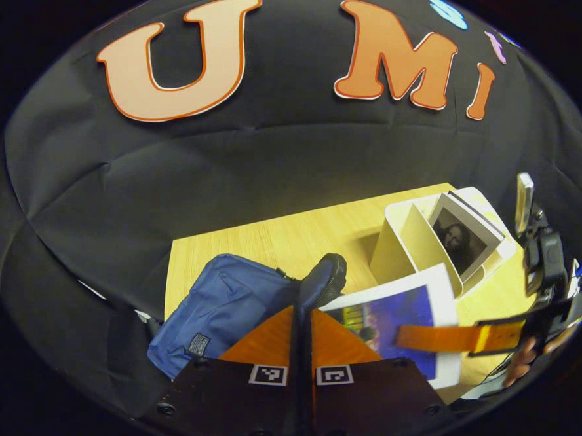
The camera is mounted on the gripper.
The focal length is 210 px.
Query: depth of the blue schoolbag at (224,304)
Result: 13.4 in.
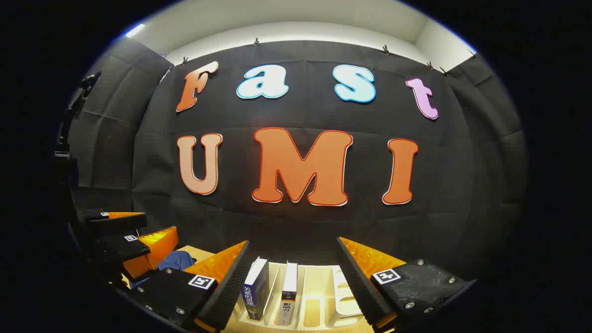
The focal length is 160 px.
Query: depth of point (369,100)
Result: 22.5 in.
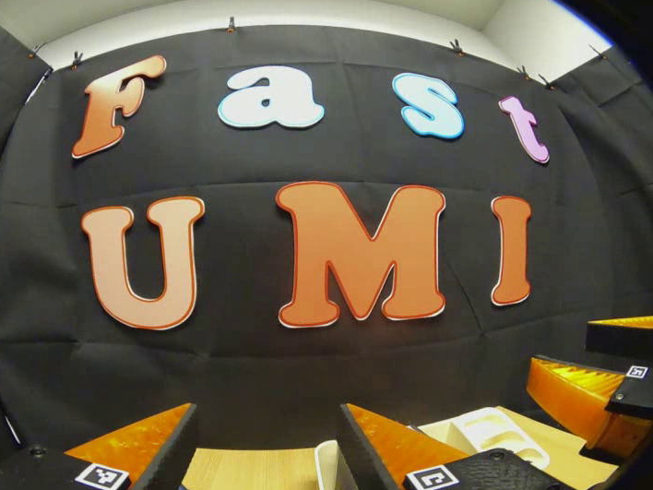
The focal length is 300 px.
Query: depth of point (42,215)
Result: 18.9 in.
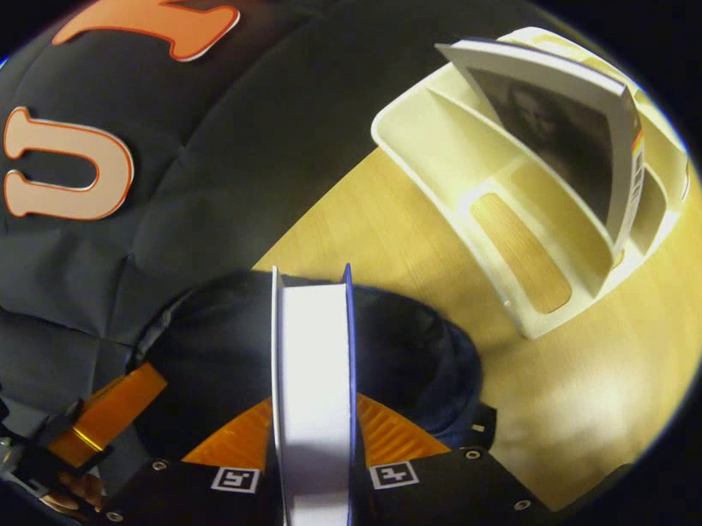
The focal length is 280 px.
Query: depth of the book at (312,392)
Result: 4.3 in.
